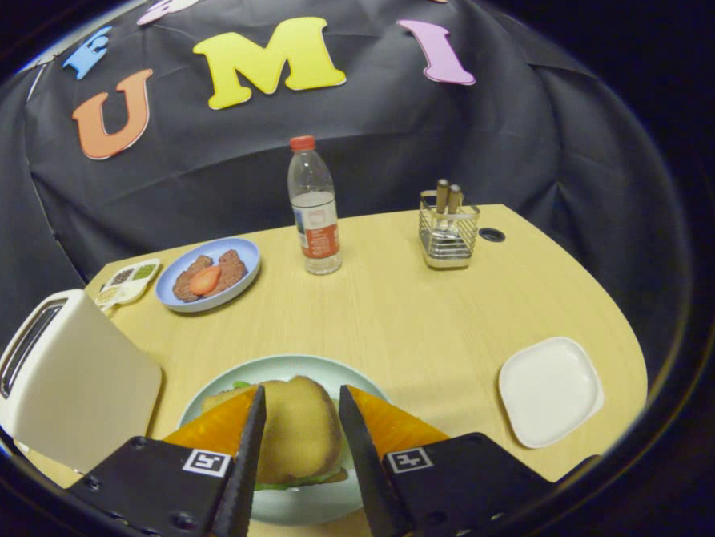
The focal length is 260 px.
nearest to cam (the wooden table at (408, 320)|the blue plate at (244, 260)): wooden table
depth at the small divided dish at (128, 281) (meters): 0.400
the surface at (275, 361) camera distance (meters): 0.242
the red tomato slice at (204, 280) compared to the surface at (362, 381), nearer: surface at (362, 381)
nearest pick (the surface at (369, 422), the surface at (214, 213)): surface at (369, 422)
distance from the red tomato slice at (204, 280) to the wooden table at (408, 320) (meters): 0.330
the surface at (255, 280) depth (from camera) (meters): 0.414
